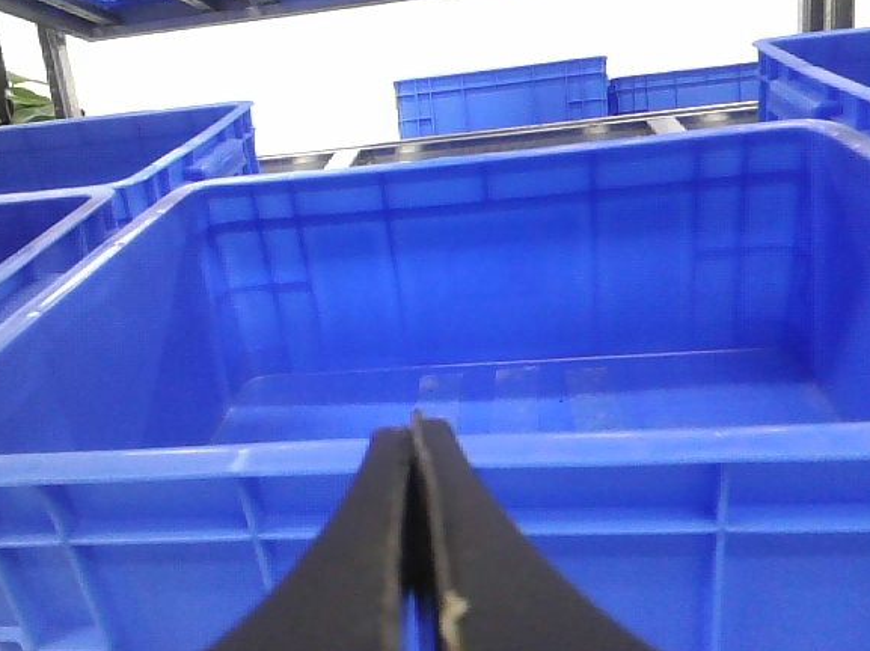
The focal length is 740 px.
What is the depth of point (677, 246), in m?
0.497
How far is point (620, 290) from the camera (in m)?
0.514
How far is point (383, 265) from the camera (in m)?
0.526
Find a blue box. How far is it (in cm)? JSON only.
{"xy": [551, 91], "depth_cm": 148.3}
